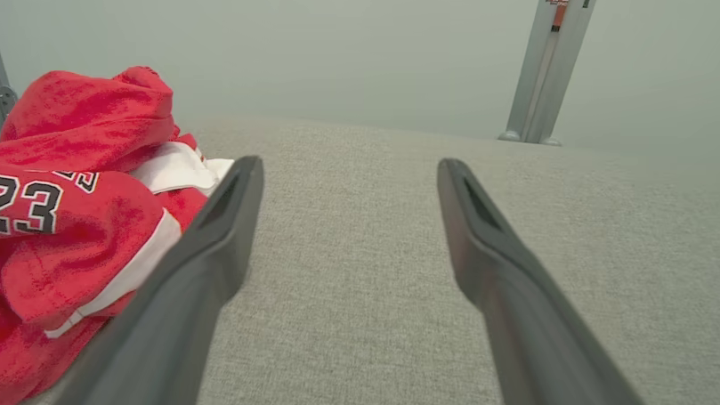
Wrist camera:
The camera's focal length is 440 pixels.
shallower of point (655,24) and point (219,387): point (219,387)
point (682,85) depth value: 700 mm
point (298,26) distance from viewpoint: 696 mm
